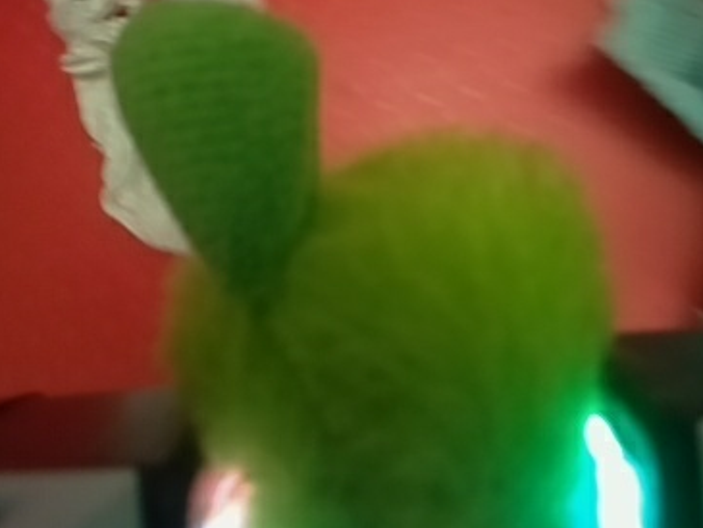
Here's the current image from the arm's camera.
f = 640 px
Quick one: depth of the point at (501,29), in centimetres? Roughly 15.3 cm.
I'd like to know the distance between the point at (596,130) and the point at (418,0). In centimetres, please. Roughly 5.6 cm.
distance from camera to the point at (596,130), in centimetres? Roughly 15.5 cm.
The point at (118,307) from the point at (501,29), distance, in centimetres? Roughly 12.2 cm.
